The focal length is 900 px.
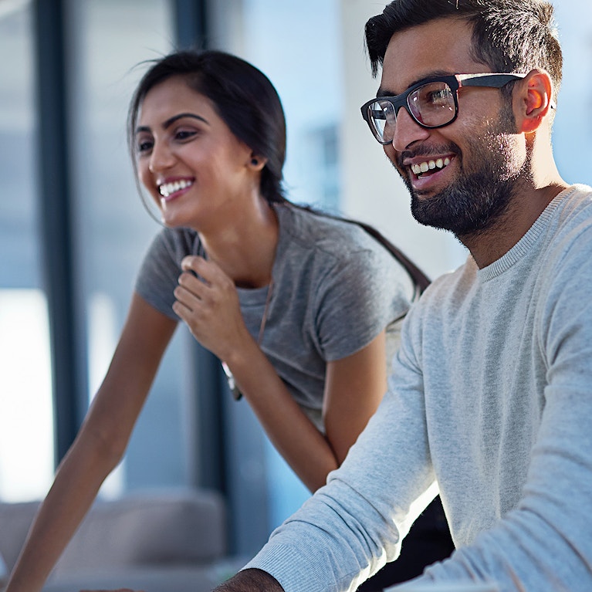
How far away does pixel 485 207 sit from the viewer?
119 centimetres

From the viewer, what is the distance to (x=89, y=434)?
1736mm

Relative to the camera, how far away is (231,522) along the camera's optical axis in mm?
4242

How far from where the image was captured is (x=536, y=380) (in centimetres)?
108

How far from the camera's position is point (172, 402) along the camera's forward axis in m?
4.37

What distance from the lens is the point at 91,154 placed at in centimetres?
467

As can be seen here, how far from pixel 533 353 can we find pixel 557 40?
0.49 m

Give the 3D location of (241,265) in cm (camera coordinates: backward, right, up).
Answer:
(-184, -11, 6)

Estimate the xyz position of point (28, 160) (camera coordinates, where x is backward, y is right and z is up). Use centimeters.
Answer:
(-475, -140, 71)

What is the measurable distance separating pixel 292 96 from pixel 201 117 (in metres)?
1.88

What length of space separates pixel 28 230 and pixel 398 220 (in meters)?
2.36

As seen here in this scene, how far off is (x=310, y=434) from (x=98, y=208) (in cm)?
323

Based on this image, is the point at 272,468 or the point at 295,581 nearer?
the point at 295,581

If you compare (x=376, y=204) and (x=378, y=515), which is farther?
(x=376, y=204)

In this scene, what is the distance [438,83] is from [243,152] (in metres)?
0.71

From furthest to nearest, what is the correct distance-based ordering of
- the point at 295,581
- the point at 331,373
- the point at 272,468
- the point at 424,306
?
the point at 272,468
the point at 331,373
the point at 424,306
the point at 295,581

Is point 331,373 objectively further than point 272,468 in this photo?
No

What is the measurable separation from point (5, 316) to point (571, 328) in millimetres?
4057

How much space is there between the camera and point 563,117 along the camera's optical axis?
8.04 feet

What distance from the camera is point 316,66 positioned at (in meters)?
3.54

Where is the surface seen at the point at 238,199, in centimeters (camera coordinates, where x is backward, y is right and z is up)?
(-180, -12, 19)

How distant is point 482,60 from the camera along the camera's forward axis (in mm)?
1189

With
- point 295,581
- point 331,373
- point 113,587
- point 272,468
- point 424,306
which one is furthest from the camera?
point 272,468
